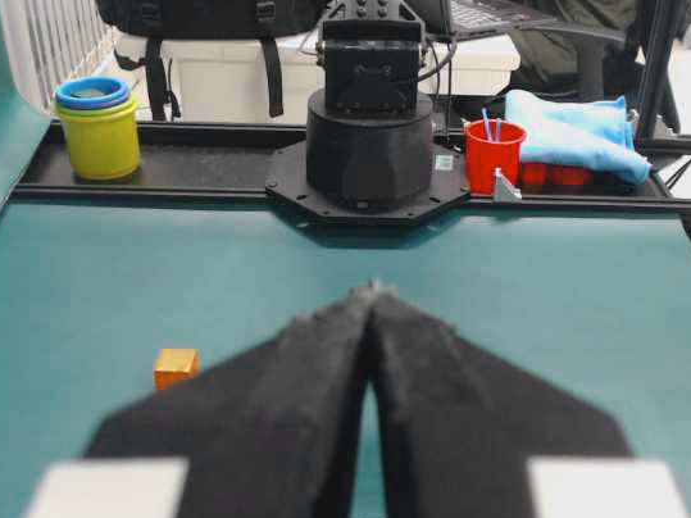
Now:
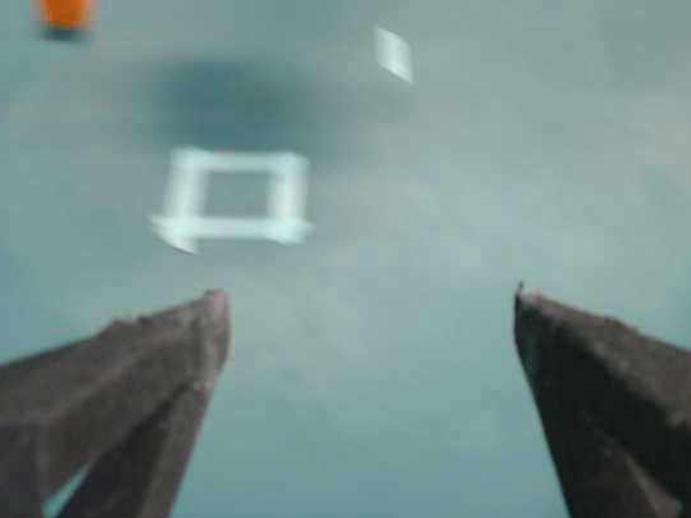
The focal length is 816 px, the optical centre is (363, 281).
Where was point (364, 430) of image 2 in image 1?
out of view
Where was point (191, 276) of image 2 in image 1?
out of view
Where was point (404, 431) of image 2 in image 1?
out of view
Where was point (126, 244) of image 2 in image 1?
out of view
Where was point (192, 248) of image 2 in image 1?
out of view
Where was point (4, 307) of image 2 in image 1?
out of view
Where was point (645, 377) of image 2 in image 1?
on the gripper
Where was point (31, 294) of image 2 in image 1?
out of view
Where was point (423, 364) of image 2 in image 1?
out of view
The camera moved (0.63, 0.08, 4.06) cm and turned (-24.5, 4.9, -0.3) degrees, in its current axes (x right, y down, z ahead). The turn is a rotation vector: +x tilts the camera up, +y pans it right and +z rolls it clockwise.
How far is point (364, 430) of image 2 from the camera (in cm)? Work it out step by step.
In image 1: out of view, so can't triangulate
Depth by eye ≈ 36.8 cm
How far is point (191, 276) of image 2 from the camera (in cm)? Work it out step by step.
In image 1: out of view, so can't triangulate
Depth by eye ≈ 41.0 cm
